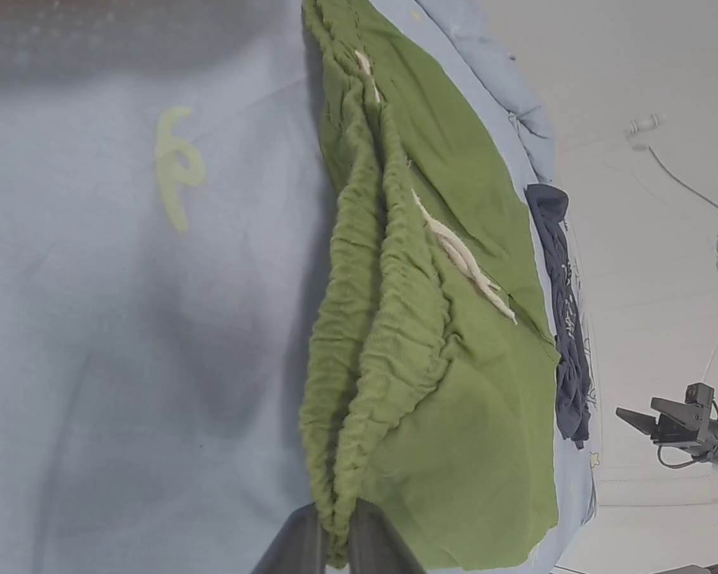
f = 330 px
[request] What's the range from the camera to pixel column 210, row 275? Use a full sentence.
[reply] From the lens, pixel column 210, row 275 is about 0.108 m away.
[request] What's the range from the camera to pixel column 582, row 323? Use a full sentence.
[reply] From the lens, pixel column 582, row 323 is about 0.972 m away.
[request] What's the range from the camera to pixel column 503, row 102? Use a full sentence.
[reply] From the lens, pixel column 503, row 102 is about 0.757 m away.
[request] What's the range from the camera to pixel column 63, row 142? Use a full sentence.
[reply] From the lens, pixel column 63, row 142 is about 0.078 m away.
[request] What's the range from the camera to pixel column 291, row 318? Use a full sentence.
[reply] From the lens, pixel column 291, row 318 is about 0.129 m away.
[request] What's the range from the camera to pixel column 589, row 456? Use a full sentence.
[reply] From the lens, pixel column 589, row 456 is about 0.739 m away.
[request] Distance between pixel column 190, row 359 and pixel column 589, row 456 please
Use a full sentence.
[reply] Measured point to point, pixel column 190, row 359 and pixel column 589, row 456 are 1.052 m apart.
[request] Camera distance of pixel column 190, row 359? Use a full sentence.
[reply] From the look of it, pixel column 190, row 359 is 0.094 m from the camera.
